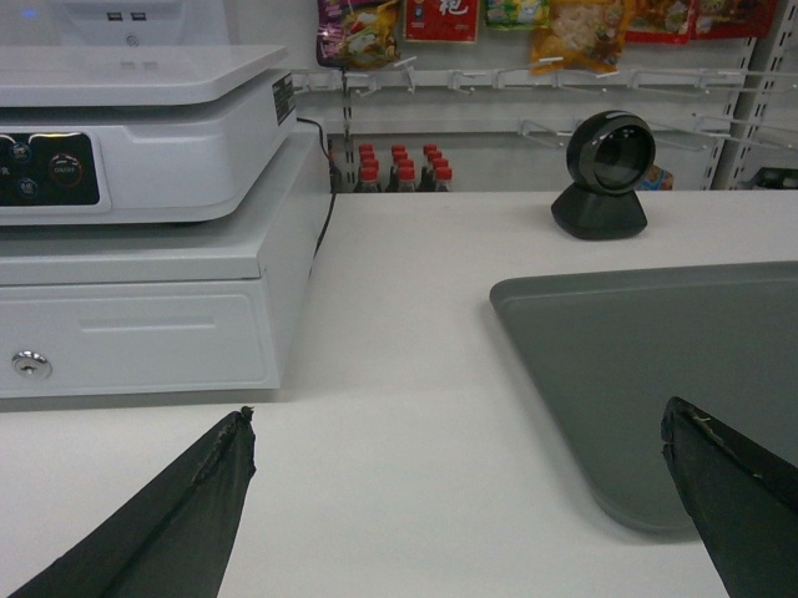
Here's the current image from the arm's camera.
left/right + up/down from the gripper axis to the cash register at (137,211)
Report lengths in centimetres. 15.2 cm left; 2.2 cm down.
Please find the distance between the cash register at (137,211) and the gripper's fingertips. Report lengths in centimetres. 24.1 cm.
